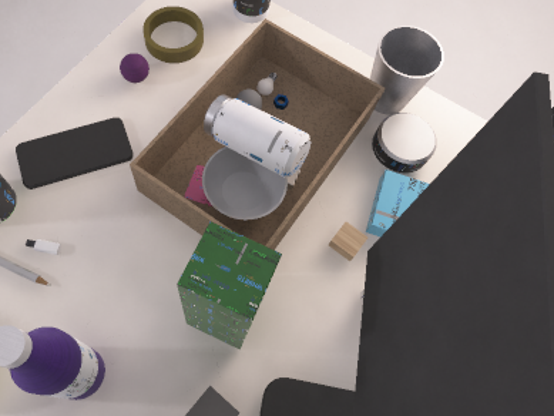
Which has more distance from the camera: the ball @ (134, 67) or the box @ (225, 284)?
The ball
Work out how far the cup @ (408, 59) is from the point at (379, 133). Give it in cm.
About 12.7 cm
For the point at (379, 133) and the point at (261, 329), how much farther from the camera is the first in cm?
About 9.8 cm
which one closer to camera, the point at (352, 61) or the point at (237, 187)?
The point at (237, 187)
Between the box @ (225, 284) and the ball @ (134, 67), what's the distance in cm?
About 41.2 cm
